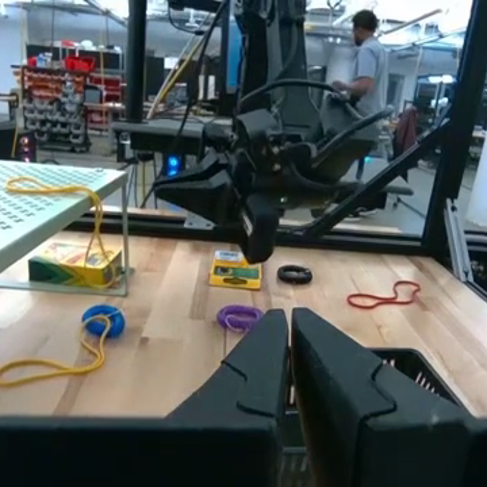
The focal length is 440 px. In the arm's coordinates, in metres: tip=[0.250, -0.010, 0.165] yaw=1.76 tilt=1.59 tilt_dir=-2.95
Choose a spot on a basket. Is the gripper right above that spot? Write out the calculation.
Basket: at (406, 359)
Where the gripper would land: below the image
Error right in the image ≈ 0.132 m
Error up in the image ≈ 0.223 m
Image right, in the arm's axes = (cos(yaw), sin(yaw)) = (cos(1.76), sin(1.76)) = (-0.188, 0.982)
Image up, in the arm's axes = (-sin(yaw), cos(yaw)) = (-0.982, -0.188)
Move = error right · image right + error up · image up = 0.132 · (-0.188, 0.982) + 0.223 · (-0.982, -0.188) = (-0.244, 0.088) m
Goal = tip + move = (0.250, -0.010) + (-0.244, 0.088) = (0.006, 0.078) m
Distance to move = √((-0.244)² + 0.088²) = 0.259 m
Lined up (within 0.02 m)? 0.259 ≥ 0.02, so no
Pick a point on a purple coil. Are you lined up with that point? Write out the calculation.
Purple coil: at (238, 317)
Where the gripper would land: below the image
Error right in the image ≈ -0.010 m
Error up in the image ≈ 0.356 m
Image right, in the arm's axes = (cos(yaw), sin(yaw)) = (cos(1.76), sin(1.76)) = (-0.188, 0.982)
Image up, in the arm's axes = (-sin(yaw), cos(yaw)) = (-0.982, -0.188)
Move = error right · image right + error up · image up = -0.010 · (-0.188, 0.982) + 0.356 · (-0.982, -0.188) = (-0.348, -0.077) m
Goal = tip + move = (0.250, -0.010) + (-0.348, -0.077) = (-0.098, -0.087) m
Distance to move = √((-0.348)² + (-0.077)²) = 0.356 m
Lined up (within 0.02 m)? 0.356 ≥ 0.02, so no
